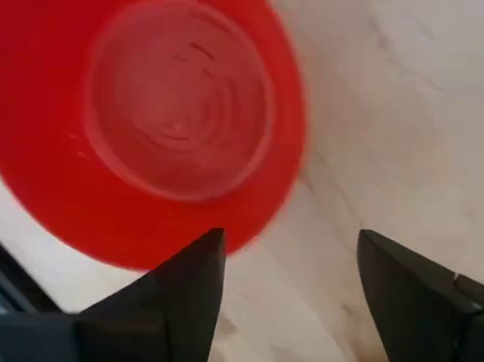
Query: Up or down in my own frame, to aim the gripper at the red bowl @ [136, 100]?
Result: up
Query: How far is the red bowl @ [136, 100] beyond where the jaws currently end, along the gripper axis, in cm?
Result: 6.4
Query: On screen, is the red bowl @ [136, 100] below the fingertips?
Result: no
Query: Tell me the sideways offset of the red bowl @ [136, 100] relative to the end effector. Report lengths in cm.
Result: 6.9 left
